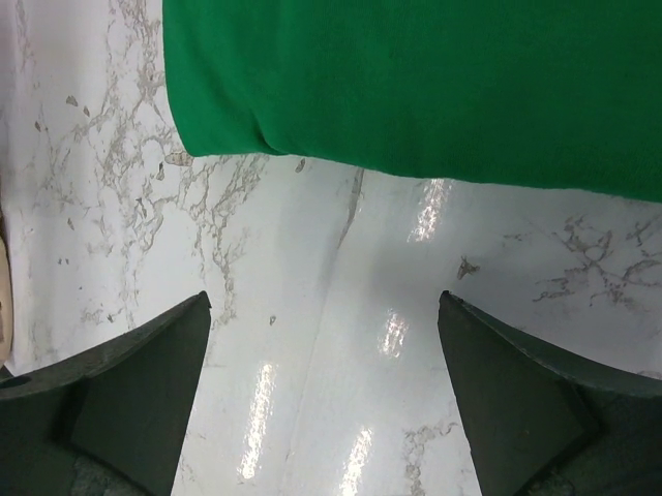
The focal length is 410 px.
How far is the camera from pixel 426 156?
4.83 inches

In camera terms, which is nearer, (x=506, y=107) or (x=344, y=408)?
(x=506, y=107)

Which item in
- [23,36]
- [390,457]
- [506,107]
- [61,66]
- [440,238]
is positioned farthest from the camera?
[23,36]

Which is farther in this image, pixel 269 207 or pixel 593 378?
pixel 269 207

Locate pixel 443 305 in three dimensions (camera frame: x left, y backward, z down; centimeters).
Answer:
(-4.2, -14.8, 2.1)

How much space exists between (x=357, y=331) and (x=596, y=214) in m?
0.100

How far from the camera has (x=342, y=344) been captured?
182 millimetres

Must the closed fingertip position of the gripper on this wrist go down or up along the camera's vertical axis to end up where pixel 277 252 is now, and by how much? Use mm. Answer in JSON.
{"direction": "up", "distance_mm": 19}

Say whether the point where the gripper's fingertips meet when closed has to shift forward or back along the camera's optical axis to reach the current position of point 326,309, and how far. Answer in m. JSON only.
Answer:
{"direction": "forward", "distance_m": 0.036}

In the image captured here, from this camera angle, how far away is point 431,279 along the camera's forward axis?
154 millimetres

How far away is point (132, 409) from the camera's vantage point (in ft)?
0.298

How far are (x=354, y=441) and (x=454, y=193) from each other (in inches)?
4.78

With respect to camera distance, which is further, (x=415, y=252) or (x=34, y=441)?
(x=415, y=252)

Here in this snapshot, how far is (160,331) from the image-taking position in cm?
10.8

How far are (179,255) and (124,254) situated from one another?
2.41 inches

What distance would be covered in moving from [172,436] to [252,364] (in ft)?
0.345

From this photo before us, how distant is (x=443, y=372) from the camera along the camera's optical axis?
0.157 meters

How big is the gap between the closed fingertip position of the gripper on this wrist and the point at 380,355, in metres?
0.041

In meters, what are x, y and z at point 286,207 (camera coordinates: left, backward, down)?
(0.020, -0.189, -0.020)

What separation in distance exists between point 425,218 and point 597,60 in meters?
0.072

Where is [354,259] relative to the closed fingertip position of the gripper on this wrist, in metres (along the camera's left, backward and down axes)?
(-0.013, -0.023, -0.016)

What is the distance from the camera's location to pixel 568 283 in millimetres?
129

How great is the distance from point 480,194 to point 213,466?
0.228m

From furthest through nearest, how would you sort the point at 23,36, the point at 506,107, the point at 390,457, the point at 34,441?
1. the point at 23,36
2. the point at 390,457
3. the point at 506,107
4. the point at 34,441

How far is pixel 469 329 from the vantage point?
0.392ft

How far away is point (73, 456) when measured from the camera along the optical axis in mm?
70

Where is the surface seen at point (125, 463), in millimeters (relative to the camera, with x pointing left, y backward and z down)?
(44, -88, 47)
